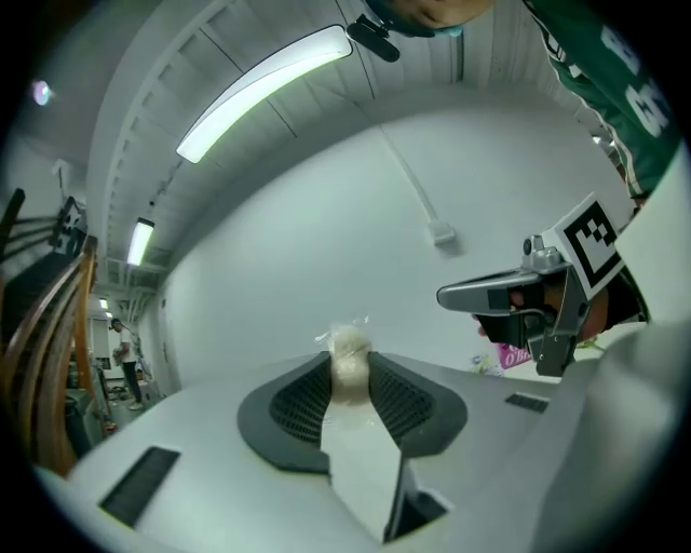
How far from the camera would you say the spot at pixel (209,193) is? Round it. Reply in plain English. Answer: 50 inches or so.
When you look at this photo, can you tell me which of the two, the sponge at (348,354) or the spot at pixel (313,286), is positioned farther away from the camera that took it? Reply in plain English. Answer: The spot at pixel (313,286) is more distant.
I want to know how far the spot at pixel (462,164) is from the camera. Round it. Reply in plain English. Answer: It's about 23 inches away.
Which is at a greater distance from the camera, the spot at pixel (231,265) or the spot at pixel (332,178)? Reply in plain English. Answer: It would be the spot at pixel (231,265).
